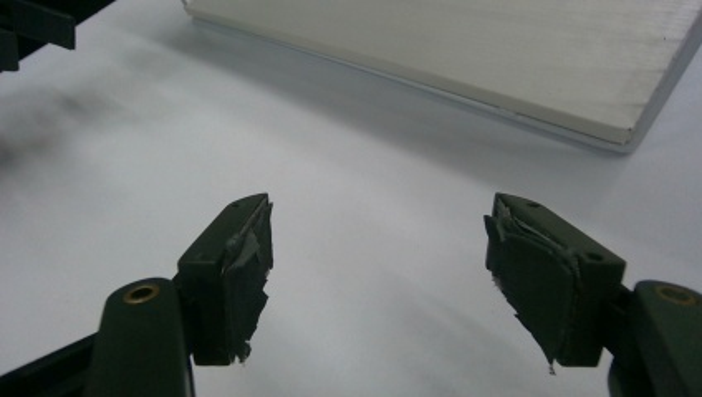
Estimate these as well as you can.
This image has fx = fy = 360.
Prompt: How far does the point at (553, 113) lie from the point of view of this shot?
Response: ~179 millimeters

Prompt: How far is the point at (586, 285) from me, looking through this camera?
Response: ~67 millimeters

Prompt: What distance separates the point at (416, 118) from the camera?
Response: ~217 millimeters

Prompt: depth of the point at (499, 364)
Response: ~137 millimeters

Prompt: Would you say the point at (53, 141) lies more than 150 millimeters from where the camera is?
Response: Yes

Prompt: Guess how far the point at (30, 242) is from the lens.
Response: ~237 millimeters

